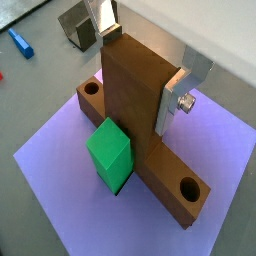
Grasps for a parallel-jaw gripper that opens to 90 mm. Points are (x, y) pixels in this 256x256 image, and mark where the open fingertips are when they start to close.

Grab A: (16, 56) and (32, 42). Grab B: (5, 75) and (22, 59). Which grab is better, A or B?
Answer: A

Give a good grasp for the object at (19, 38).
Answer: [[13, 50], [28, 39]]

